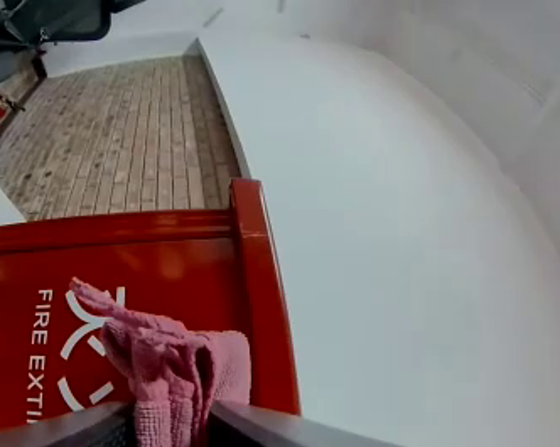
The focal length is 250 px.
Where along the depth axis is pixel (22, 397), counting from the camera?
=> About 0.07 metres
Where along the depth axis is pixel (76, 105), counting from the camera?
=> About 1.23 metres
Where along the depth axis is the cloth at (157, 390), counting from the camera?
=> About 0.08 metres
Where along the depth axis is pixel (189, 95), counting from the camera?
=> About 1.44 metres
Where along the depth axis is pixel (70, 105), counting from the camera?
=> About 1.22 metres
